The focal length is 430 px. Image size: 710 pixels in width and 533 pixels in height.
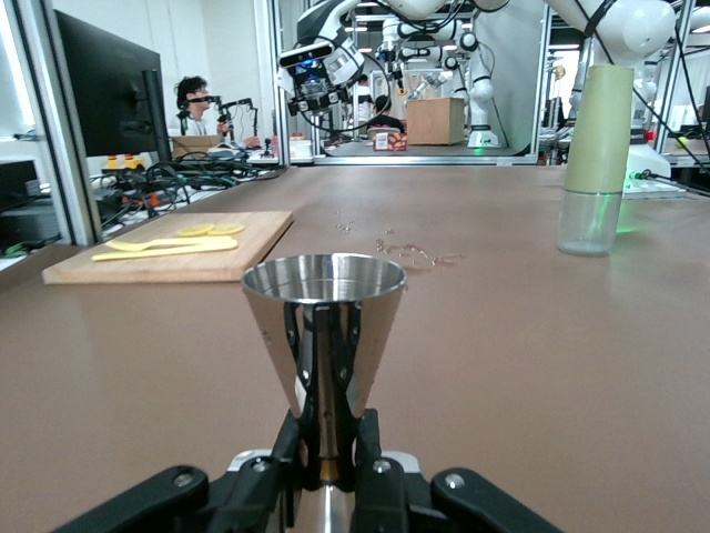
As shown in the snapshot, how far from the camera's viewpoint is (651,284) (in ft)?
1.54

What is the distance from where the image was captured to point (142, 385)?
29.9 centimetres

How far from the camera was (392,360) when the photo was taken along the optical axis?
327mm

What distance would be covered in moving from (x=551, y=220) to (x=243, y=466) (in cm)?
77.7

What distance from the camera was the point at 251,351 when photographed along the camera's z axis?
343mm

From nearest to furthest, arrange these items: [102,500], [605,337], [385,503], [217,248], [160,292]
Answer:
1. [385,503]
2. [102,500]
3. [605,337]
4. [160,292]
5. [217,248]

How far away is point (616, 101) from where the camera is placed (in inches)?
20.38

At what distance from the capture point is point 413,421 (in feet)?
0.85

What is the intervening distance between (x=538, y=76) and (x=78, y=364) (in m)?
2.45

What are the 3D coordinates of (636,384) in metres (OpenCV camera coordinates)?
(0.190, 0.078, 0.292)

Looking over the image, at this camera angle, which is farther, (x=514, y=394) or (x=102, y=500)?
(x=514, y=394)

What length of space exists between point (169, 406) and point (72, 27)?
3.680 feet

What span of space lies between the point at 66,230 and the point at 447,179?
1061mm

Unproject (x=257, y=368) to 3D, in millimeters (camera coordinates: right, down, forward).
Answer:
(-75, 72, 319)

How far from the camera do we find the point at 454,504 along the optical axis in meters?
0.10

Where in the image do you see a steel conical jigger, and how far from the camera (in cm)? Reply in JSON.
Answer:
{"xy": [324, 322], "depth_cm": 10.3}

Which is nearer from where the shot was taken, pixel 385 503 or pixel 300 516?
pixel 385 503

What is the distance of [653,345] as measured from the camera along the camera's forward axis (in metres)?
0.34
